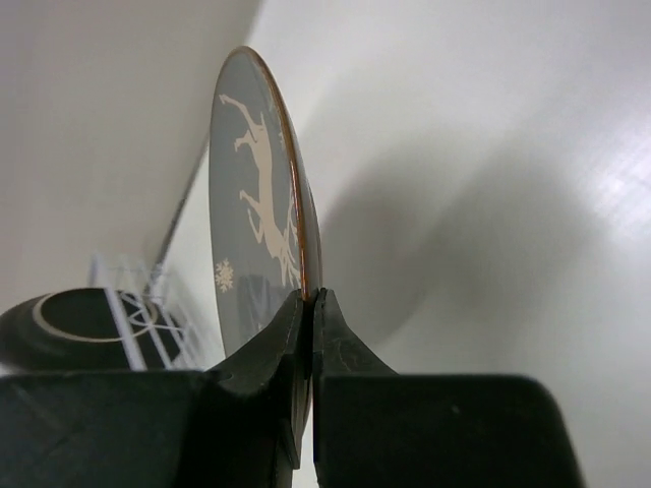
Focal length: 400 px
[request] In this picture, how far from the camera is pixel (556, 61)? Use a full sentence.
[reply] Pixel (556, 61) is at a depth of 22.5 cm.
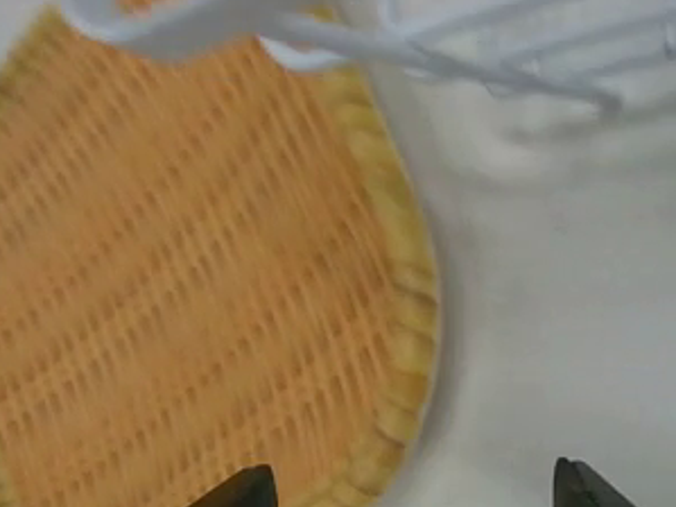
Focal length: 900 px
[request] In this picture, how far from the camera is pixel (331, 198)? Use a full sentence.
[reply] Pixel (331, 198) is at a depth of 22.5 cm.
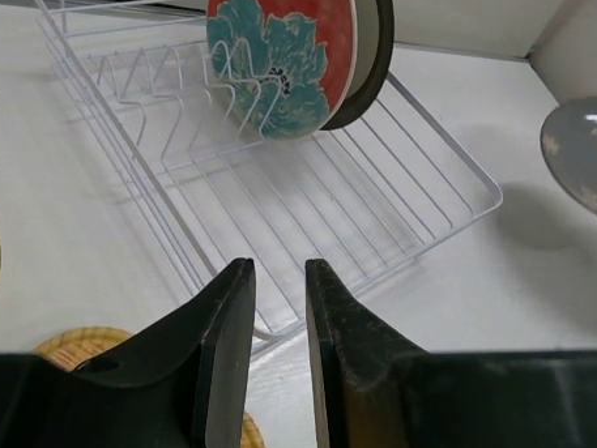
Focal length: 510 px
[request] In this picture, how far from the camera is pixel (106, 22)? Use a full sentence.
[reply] Pixel (106, 22) is at a depth of 61.7 cm.
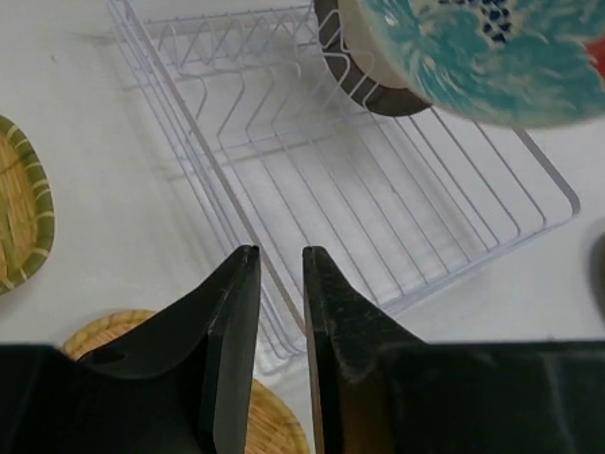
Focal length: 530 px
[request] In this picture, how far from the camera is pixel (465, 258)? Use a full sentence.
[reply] Pixel (465, 258) is at a depth of 54.7 cm.
